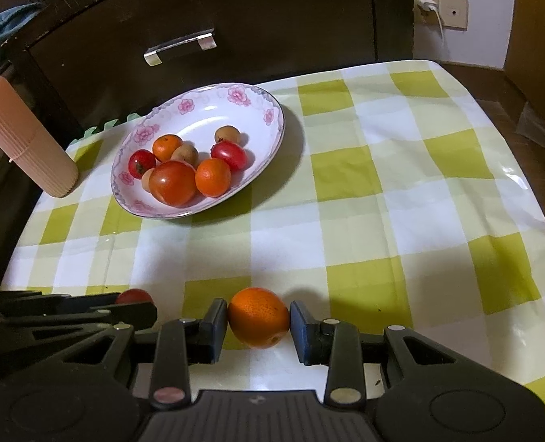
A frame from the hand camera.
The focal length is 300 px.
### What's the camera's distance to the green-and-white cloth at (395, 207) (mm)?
227 mm

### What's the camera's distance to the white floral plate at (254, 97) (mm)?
302 mm

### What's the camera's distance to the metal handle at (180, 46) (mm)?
296 mm

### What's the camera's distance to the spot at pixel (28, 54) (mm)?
276 mm

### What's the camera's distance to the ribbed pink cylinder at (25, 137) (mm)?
249 mm

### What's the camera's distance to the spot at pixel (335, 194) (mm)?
248 mm

